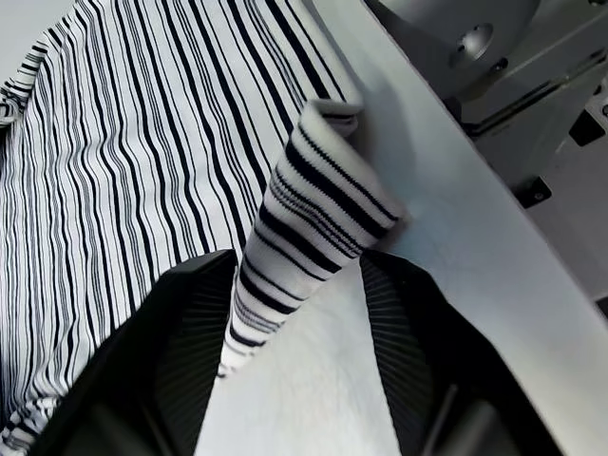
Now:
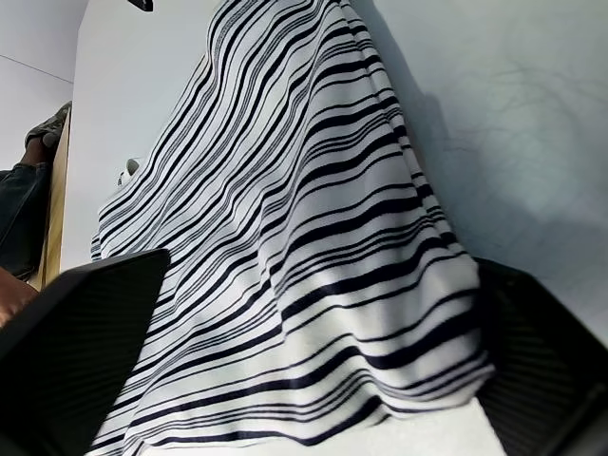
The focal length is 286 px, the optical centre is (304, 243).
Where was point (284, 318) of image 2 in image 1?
moved
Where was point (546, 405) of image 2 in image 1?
on the gripper
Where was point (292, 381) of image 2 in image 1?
moved
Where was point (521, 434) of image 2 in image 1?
on the gripper
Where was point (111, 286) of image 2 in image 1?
on the gripper
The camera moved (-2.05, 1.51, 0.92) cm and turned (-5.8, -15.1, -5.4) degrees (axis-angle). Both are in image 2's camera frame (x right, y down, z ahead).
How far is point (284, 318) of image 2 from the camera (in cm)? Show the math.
In image 1: it moved, so can't triangulate
Depth ≈ 8.9 cm
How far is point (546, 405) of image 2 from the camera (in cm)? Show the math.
In image 1: it moves with the camera, so can't triangulate
Depth ≈ 4.9 cm
